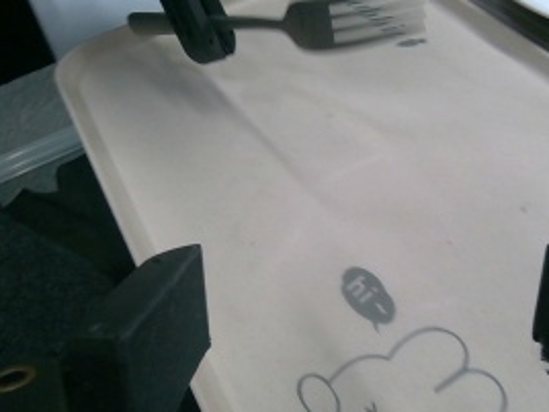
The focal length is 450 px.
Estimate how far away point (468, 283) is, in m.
0.21
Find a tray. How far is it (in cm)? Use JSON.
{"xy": [371, 177], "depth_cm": 24.4}
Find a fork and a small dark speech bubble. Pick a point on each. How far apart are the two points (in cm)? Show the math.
Fork: pixel (377, 25), depth ≈ 31.6 cm
Small dark speech bubble: pixel (363, 292), depth ≈ 20.8 cm
Gap in the image plane ≈ 17.9 cm
Depth gap = 31.6 − 20.8 = 10.8 cm
Distance = √(gap in the image plane² + depth gap²) = √(17.9² + 10.8²) = 20.9 cm
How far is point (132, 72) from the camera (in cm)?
30.4
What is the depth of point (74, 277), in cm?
24.0
